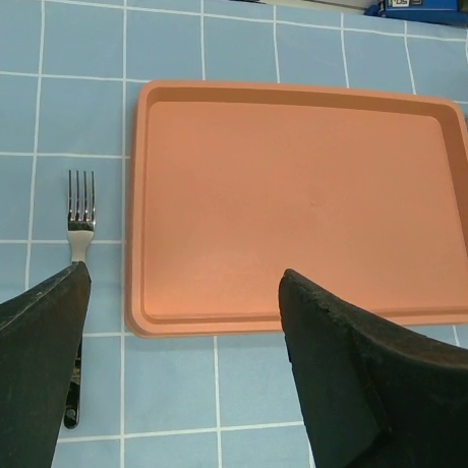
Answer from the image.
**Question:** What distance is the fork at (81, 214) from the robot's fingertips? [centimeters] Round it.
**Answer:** 23 centimeters.

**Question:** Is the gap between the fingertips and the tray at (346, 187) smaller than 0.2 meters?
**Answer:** No.

